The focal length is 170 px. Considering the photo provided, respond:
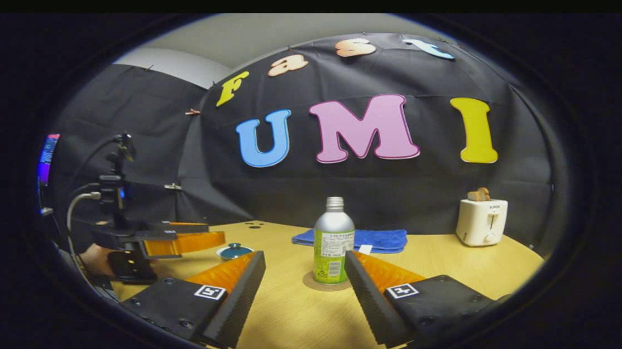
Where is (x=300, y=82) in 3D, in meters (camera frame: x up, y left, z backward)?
(0.514, 0.041, -0.687)

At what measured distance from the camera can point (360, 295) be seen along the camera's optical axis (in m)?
0.08

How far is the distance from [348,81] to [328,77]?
0.323 ft

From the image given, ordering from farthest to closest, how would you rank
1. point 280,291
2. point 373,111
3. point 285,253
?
point 373,111, point 285,253, point 280,291

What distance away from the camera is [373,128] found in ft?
1.90

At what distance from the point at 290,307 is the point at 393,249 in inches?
12.99

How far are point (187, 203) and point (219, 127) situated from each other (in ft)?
1.63

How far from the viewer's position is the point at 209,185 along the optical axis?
0.77 m

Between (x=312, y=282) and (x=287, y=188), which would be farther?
(x=287, y=188)

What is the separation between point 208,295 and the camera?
4.9cm

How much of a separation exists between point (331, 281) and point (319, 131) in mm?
592

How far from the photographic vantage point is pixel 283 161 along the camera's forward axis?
726 mm

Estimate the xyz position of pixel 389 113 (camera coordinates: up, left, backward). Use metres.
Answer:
(0.275, -0.297, -0.546)

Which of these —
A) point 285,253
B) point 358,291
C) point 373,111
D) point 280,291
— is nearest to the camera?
point 358,291

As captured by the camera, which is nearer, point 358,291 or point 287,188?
point 358,291

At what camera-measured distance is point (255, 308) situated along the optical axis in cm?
15.0

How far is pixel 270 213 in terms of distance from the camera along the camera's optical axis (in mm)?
769

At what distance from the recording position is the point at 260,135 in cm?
76.9

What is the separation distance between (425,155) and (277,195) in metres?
0.65

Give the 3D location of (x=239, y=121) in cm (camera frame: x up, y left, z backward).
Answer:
(32.1, 35.4, -76.0)

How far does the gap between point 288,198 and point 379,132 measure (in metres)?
0.49

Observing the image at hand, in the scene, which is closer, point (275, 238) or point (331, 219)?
point (331, 219)

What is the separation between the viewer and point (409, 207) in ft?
1.77
